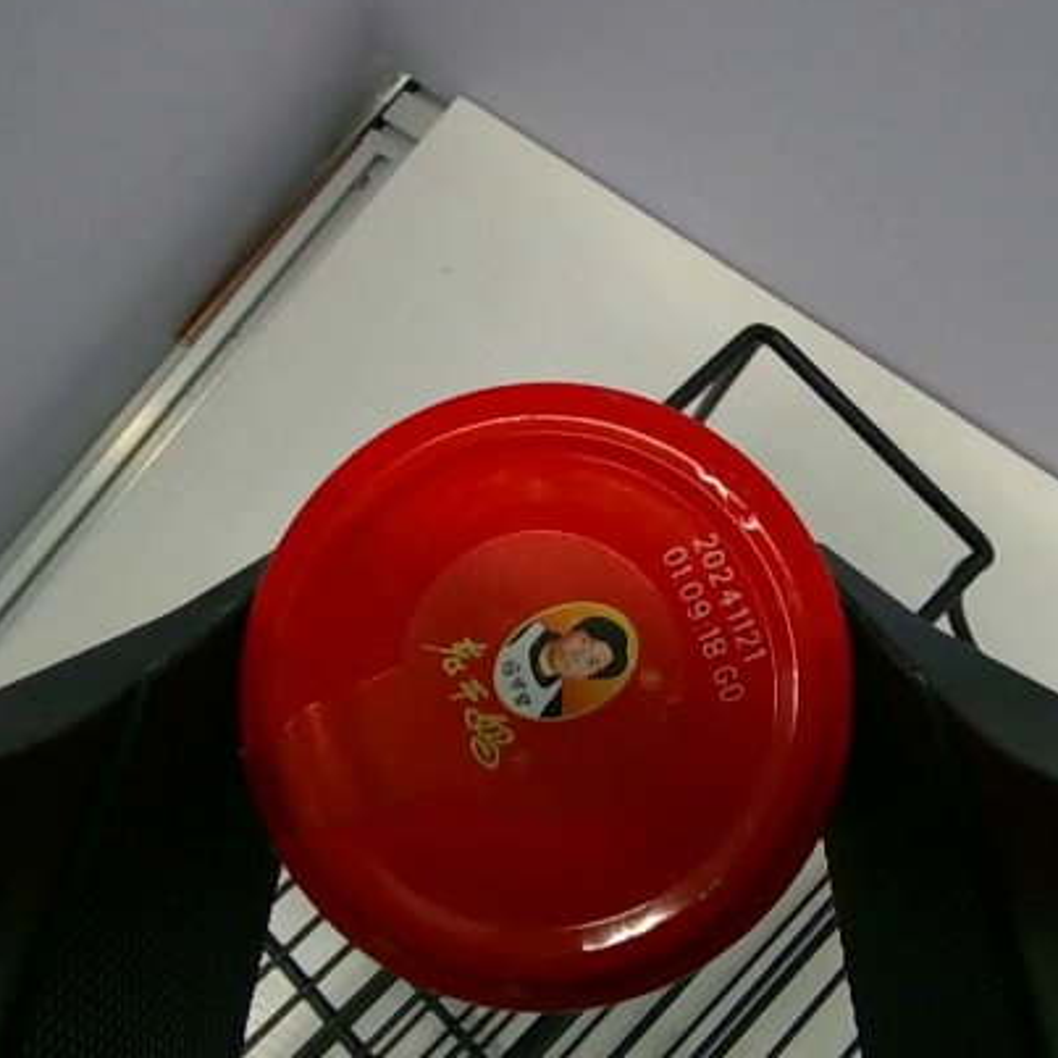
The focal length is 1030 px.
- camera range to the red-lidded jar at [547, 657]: 104 mm.
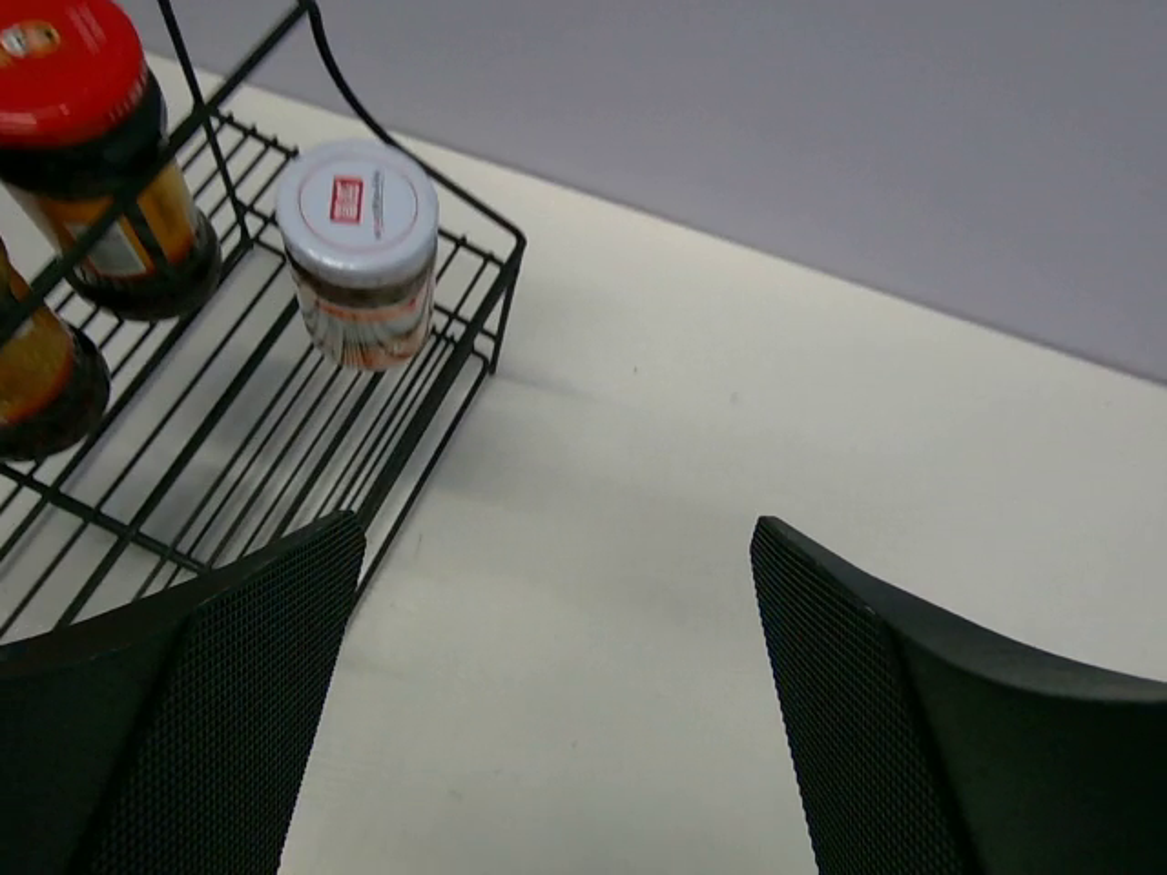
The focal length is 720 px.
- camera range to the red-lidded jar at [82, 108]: 218 mm.
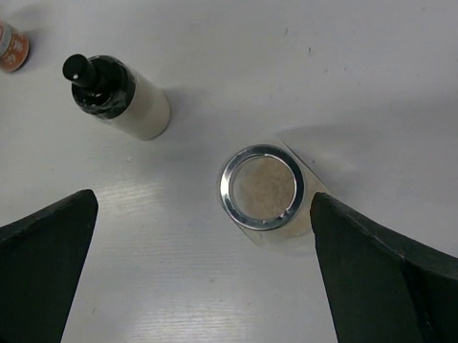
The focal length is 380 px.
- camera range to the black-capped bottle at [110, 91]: 340 mm.
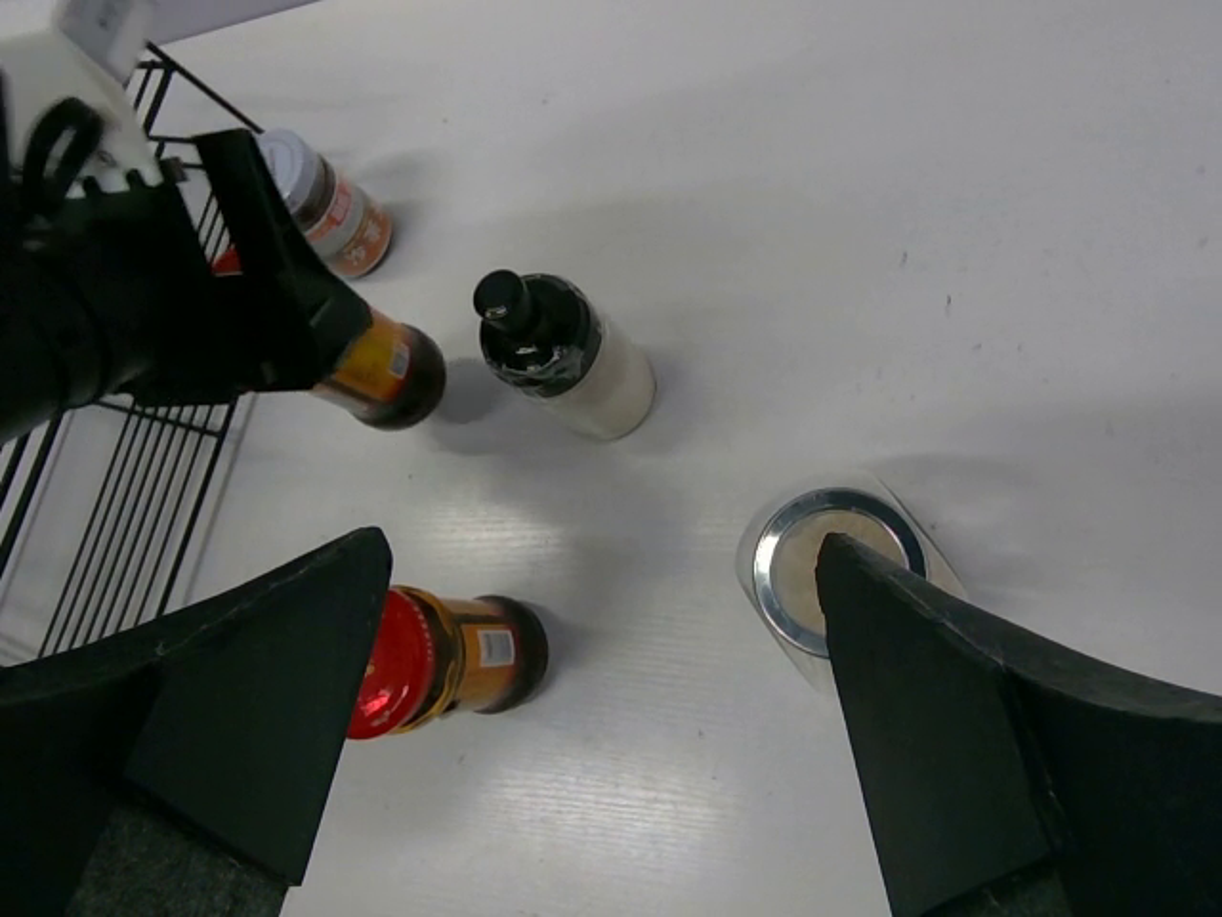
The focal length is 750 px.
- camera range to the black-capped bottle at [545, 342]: 351 mm.
